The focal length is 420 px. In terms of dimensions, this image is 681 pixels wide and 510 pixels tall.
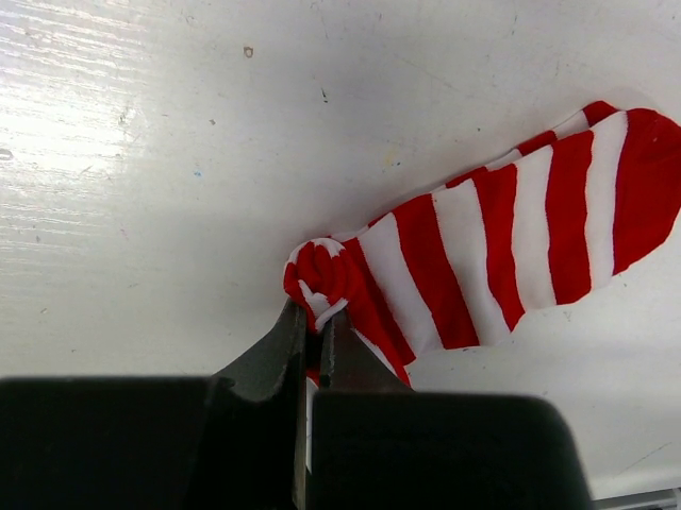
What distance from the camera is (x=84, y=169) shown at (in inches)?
4.86

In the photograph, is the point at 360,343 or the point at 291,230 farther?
the point at 291,230

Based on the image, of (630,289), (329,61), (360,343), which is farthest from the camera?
(630,289)

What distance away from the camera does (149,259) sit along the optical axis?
143 mm

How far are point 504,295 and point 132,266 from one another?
0.475 ft

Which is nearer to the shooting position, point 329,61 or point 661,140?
point 329,61

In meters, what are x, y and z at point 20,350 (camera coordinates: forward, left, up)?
(0.148, 0.114, -0.033)

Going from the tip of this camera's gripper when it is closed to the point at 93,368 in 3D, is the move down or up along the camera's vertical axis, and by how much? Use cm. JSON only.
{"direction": "down", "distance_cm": 2.5}

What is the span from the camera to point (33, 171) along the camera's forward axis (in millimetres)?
120

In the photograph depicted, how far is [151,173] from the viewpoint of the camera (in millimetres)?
129

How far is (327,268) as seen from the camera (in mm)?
142

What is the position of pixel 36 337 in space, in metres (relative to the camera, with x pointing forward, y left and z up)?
(0.147, 0.108, -0.028)

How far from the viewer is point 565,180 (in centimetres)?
15.8

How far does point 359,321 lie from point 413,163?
6.1 cm

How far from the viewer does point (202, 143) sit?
128mm

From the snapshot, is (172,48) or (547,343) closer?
(172,48)

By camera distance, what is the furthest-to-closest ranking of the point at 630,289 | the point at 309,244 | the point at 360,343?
1. the point at 630,289
2. the point at 309,244
3. the point at 360,343

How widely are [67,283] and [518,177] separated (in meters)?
0.164

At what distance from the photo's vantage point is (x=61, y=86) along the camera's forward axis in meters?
0.111

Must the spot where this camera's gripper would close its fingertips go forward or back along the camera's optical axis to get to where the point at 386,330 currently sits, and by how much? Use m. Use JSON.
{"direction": "forward", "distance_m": 0.022}

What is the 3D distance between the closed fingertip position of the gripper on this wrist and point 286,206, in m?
0.038

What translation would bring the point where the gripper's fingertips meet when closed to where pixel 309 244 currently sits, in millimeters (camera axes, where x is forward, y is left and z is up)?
(0, 5, 22)

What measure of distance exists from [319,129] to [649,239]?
0.497 feet

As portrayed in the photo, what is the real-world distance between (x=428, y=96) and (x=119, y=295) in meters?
0.128

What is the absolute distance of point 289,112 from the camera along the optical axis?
0.427ft

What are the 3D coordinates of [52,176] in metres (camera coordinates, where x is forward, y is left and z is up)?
(0.122, 0.085, 0.024)
